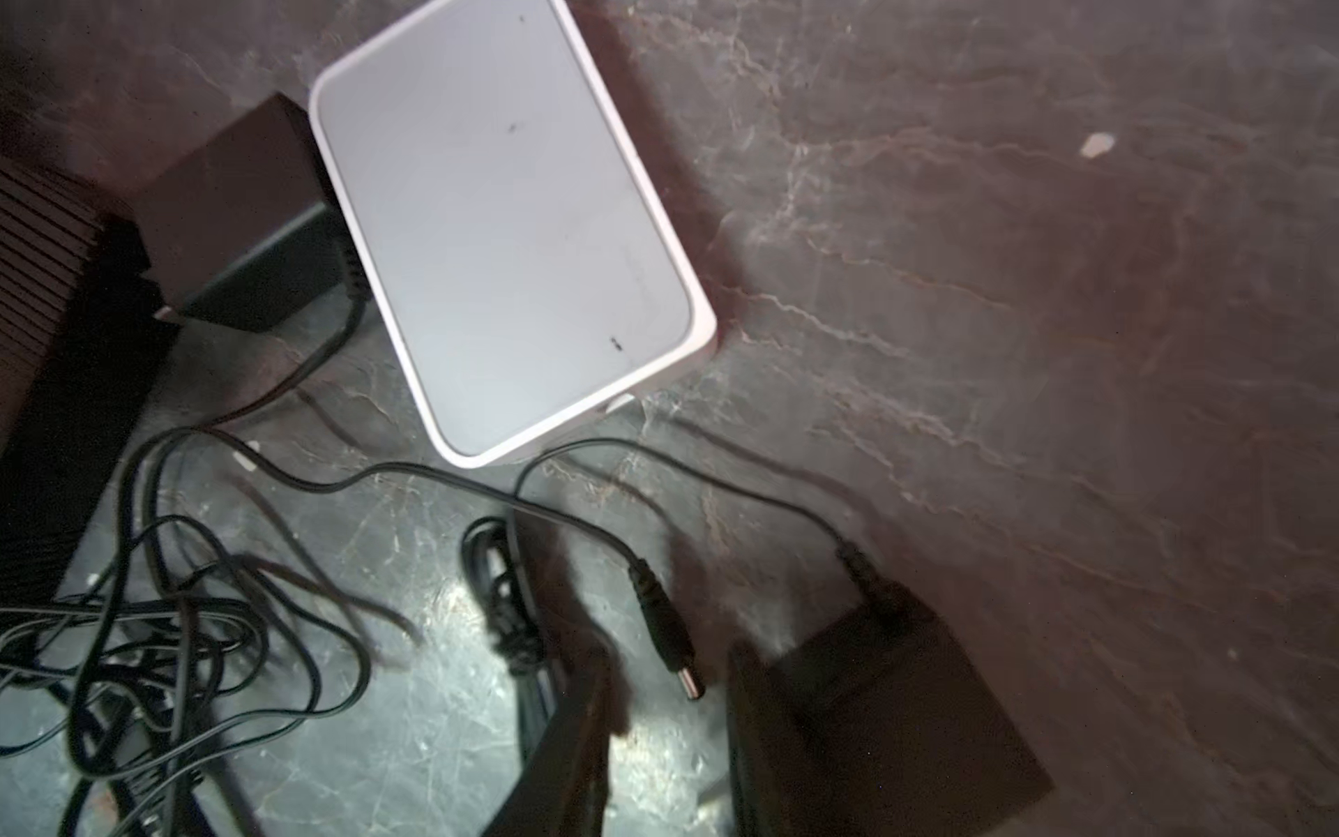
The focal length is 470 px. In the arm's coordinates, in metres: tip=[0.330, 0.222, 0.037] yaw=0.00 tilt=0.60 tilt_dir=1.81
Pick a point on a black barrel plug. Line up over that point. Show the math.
Black barrel plug: at (664, 629)
Going straight down, the gripper lands at: (670, 635)
Offset right in the picture: about -0.002 m
Offset up in the picture: about 0.001 m
Picture right, in the arm's axes = (cos(yaw), sin(yaw)) = (cos(0.00), sin(0.00)) = (1.000, 0.000)
Picture up, in the arm's axes = (-sin(yaw), cos(yaw)) = (0.000, 1.000)
Move = offset right * picture right + offset up * picture up = -0.002 * (1.000, 0.000) + 0.001 * (0.000, 1.000) = (-0.002, 0.001) m
Target = tip + move = (0.330, 0.222) + (-0.002, 0.001) = (0.328, 0.223) m
Length of the move = sqrt((-0.002)^2 + 0.001^2) = 0.002 m
Already lined up (within 0.02 m)? 0.002 < 0.02, so yes
